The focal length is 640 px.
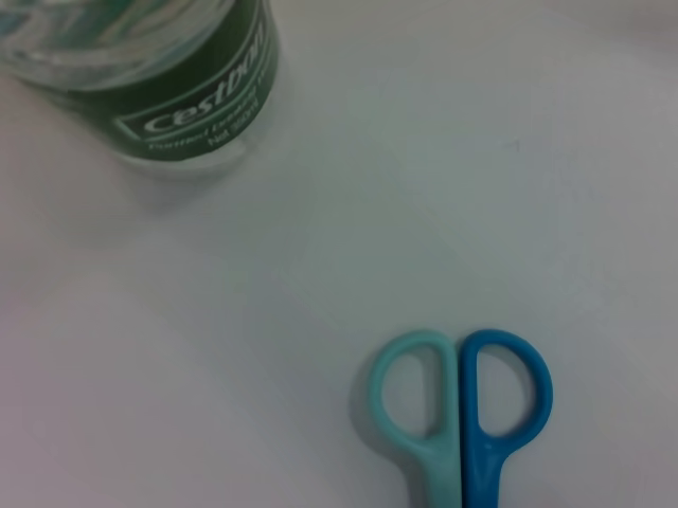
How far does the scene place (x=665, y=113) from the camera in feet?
0.644

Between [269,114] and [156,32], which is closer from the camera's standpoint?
[156,32]

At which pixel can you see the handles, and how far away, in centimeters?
[484, 457], 18.3 centimeters

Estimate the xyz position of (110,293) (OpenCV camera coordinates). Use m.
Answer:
(-0.067, 0.011, 0.195)

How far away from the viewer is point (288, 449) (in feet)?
0.623

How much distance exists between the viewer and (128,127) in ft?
0.456

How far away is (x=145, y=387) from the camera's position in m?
0.193

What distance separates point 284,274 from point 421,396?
5.4cm

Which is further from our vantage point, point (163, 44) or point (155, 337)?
point (155, 337)

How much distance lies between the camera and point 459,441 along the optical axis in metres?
0.186

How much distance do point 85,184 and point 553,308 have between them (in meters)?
0.146

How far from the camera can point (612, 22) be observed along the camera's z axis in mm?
199

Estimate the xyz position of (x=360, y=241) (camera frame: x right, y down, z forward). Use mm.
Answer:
(9, -5, 195)

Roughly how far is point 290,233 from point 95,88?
8.8 cm

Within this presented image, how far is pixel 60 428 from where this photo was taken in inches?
7.56

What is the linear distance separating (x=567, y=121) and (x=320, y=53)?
7.8cm

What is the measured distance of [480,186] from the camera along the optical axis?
7.70 inches
